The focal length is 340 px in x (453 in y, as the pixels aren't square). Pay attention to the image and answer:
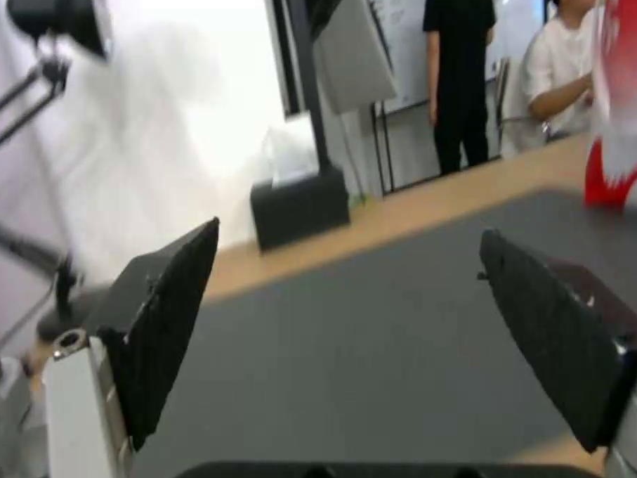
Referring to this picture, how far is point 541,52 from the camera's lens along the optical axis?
1943 mm

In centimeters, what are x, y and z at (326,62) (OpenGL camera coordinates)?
(4.5, 75.2, -193.2)

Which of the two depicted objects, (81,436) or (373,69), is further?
(373,69)

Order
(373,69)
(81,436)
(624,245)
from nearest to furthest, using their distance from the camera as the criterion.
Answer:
(81,436) → (624,245) → (373,69)

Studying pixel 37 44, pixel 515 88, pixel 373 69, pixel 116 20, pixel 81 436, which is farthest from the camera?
pixel 515 88

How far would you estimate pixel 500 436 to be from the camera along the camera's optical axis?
246 millimetres

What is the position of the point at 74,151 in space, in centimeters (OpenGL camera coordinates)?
(-54.7, 14.7, -76.2)

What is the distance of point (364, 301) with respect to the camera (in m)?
0.453

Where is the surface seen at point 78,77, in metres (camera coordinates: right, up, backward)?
(-0.521, 0.262, -0.736)

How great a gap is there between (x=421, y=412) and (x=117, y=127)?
782 millimetres

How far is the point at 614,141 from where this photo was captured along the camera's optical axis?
1.461ft

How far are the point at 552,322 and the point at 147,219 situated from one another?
858 millimetres

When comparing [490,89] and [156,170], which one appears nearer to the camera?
[156,170]

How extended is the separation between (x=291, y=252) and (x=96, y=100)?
50.6cm

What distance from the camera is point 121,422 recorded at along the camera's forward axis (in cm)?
7.9

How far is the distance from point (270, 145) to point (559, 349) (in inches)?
27.11

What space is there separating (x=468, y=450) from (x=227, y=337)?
31.6cm

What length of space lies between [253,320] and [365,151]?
2.703 m

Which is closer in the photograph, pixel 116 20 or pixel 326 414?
pixel 326 414

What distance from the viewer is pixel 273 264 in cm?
65.9

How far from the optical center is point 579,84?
1694 mm

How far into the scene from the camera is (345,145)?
3.015 meters

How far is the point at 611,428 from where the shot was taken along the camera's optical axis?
7.8cm
